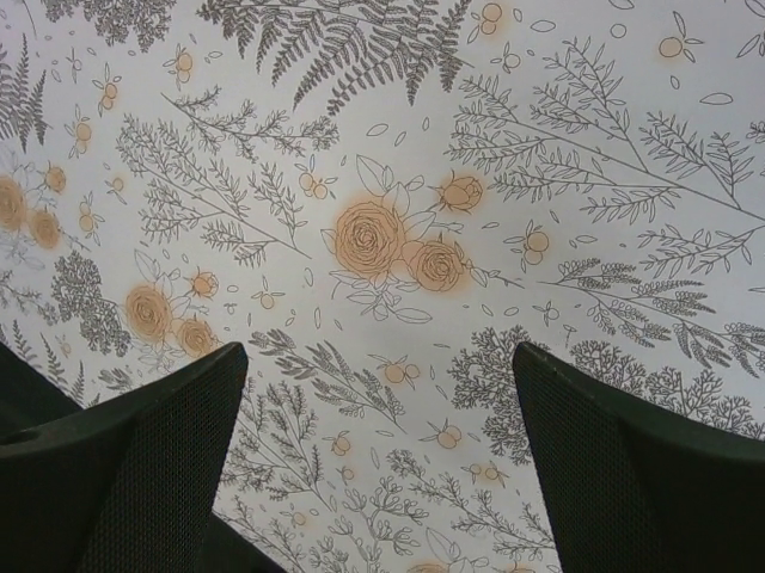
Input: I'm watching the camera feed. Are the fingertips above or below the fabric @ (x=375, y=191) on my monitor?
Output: below
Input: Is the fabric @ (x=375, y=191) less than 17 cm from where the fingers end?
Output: yes
